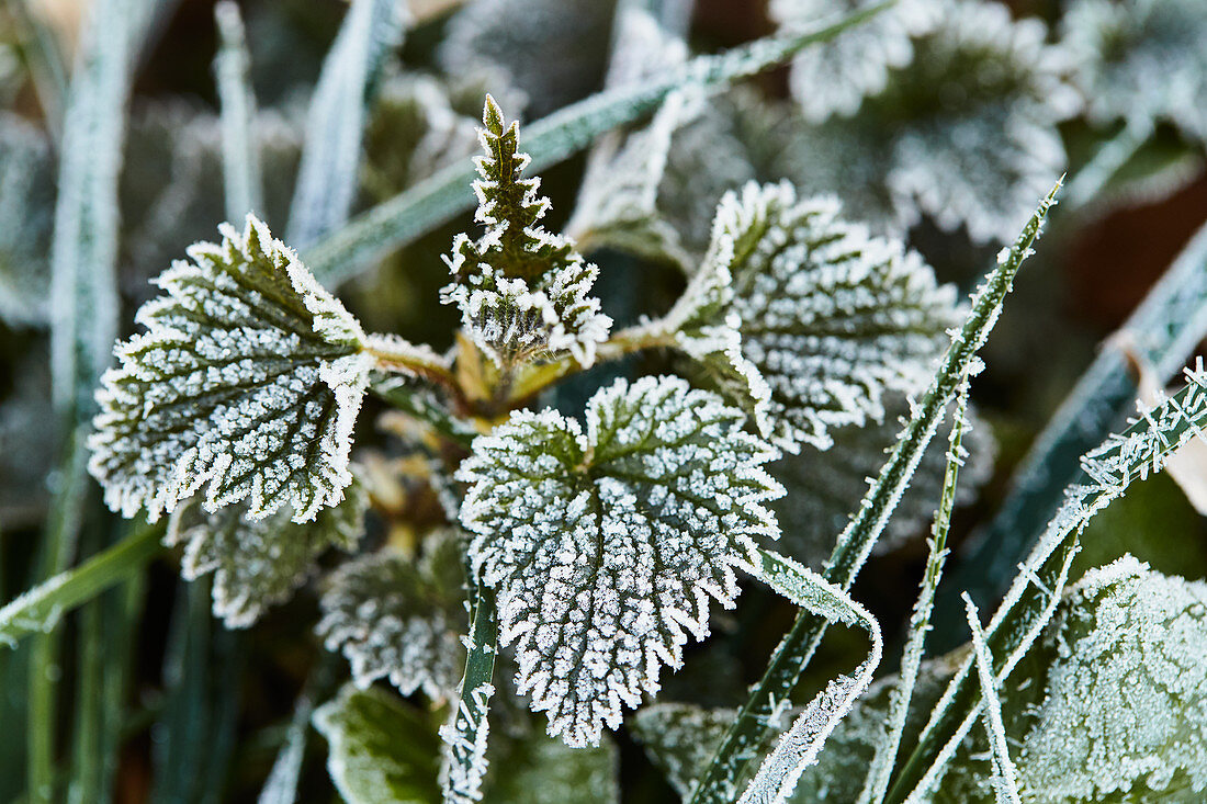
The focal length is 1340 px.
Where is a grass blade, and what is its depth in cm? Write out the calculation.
Position in the image: (917, 614)
Endpoints: (878, 800), (965, 383)
Size in pixels = sqrt((965 - 878)^2 + (800 - 383)^2) = 426 px
True size ≈ 3.9 cm
Depth = focal length * true size / size in pixels = 1340 * 3.9 / 426 = 12.3 cm
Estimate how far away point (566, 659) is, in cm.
11.1
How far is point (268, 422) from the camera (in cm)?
11.6
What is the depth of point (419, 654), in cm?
13.3
